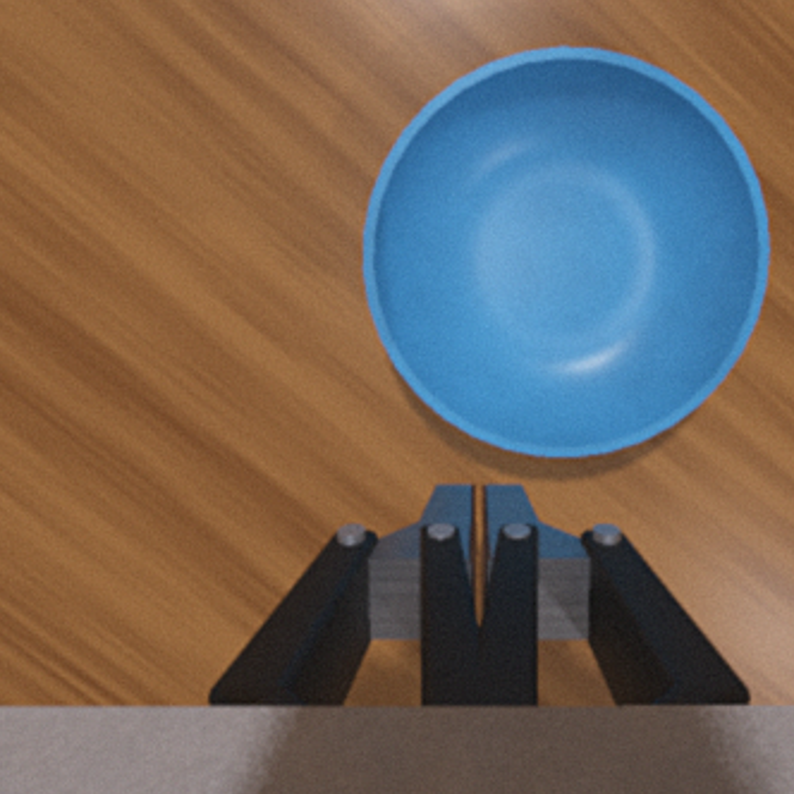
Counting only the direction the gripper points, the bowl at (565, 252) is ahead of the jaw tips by 70 mm.
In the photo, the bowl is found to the right of the gripper.
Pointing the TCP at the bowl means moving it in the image up.
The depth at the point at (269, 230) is 193 mm.
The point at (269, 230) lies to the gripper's left.
